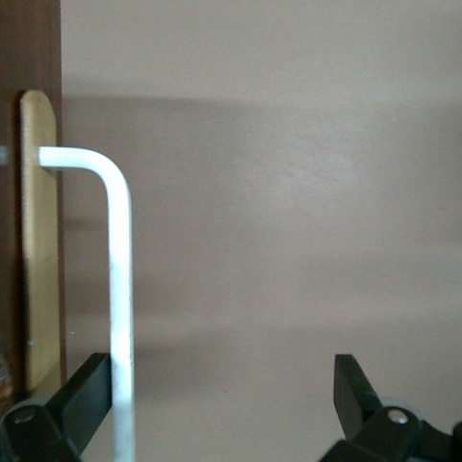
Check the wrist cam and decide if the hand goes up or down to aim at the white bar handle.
Up, in the camera frame.
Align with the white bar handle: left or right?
left
